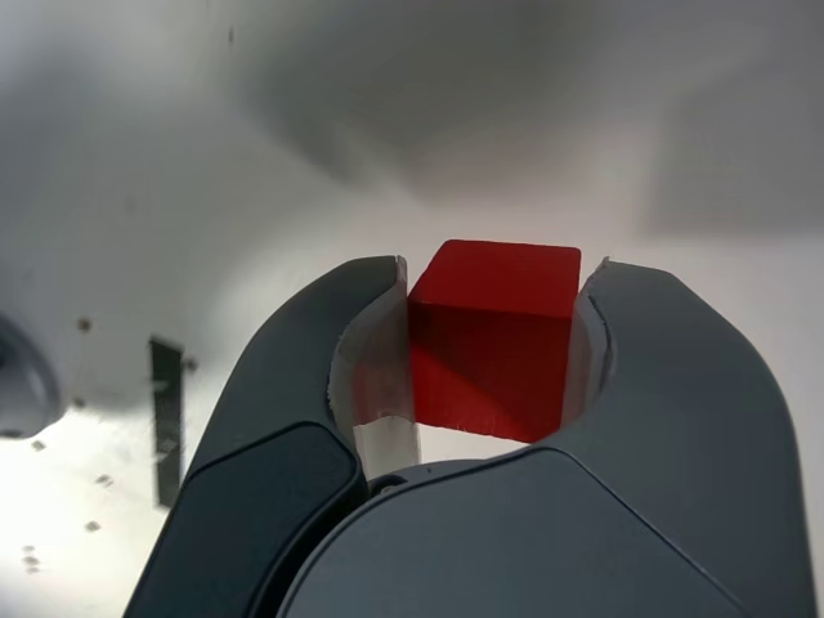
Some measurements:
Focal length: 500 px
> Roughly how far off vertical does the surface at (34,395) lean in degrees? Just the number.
45
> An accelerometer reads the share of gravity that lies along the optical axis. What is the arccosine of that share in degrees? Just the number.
32
